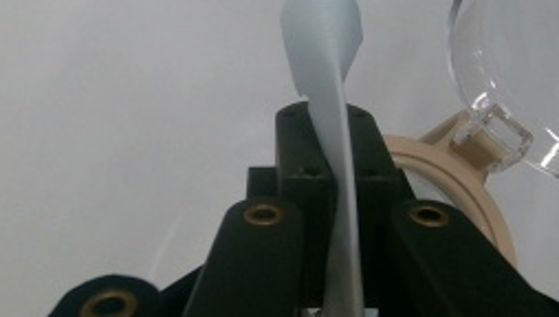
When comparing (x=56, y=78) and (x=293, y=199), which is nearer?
(x=293, y=199)

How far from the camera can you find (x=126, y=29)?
0.817 ft

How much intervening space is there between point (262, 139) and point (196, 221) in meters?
0.05

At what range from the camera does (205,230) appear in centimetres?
22.8

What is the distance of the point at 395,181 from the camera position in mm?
88

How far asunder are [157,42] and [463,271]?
0.716ft

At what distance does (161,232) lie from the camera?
0.736 ft

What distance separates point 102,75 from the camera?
0.24m

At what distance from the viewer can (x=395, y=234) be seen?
76 mm

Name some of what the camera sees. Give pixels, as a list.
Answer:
- beige ring (465, 181)

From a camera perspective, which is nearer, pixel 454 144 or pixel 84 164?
pixel 454 144

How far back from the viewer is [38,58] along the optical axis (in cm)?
23.8

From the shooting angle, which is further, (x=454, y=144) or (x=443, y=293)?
(x=454, y=144)

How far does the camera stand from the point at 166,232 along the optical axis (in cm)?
22.5

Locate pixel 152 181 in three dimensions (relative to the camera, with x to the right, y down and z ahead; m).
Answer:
(-0.060, 0.011, 0.230)

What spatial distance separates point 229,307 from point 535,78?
0.28 metres

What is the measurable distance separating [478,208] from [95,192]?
166mm

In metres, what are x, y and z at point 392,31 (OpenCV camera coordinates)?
(0.066, -0.074, 0.275)
